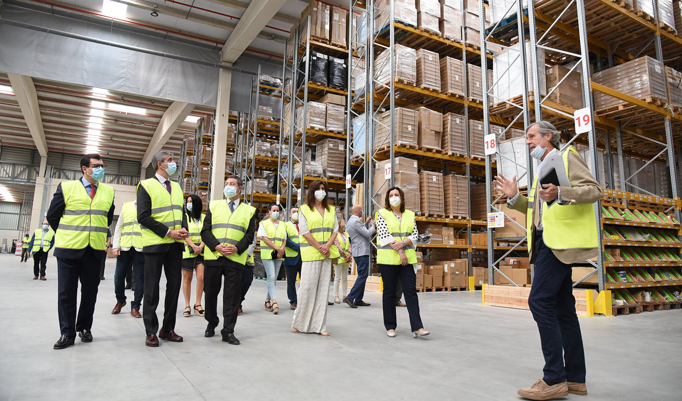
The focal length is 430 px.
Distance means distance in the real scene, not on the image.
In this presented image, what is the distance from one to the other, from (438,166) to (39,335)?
10.8 metres

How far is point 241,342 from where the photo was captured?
171 inches

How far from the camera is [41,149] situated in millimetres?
30312

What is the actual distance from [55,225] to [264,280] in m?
10.6

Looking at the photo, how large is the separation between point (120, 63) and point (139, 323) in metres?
14.7

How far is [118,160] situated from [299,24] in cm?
2837

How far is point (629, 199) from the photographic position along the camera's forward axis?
7.89m

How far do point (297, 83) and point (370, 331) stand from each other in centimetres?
1088

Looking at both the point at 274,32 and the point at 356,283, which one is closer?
the point at 356,283

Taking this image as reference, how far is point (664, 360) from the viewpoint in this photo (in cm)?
384

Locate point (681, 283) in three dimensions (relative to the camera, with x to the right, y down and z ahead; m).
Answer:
(6.43, 1.57, 8.03)

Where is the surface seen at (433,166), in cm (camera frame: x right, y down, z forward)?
(284, -103, 1302)

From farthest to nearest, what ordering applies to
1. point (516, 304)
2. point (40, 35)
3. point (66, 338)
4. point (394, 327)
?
1. point (40, 35)
2. point (516, 304)
3. point (394, 327)
4. point (66, 338)

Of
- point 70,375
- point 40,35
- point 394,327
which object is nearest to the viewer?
point 70,375

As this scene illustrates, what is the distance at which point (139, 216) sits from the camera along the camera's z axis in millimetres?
4059

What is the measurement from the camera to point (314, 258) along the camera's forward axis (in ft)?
15.9

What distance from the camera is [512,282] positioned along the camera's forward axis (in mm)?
7938

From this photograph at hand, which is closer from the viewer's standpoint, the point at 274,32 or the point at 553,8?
the point at 553,8

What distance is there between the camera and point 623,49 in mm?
10062

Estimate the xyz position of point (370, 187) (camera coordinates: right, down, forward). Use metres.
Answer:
(0.75, -0.33, 10.76)

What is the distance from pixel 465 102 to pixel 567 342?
965 centimetres

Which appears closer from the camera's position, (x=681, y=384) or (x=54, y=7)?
(x=681, y=384)

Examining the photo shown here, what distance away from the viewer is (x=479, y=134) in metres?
11.9
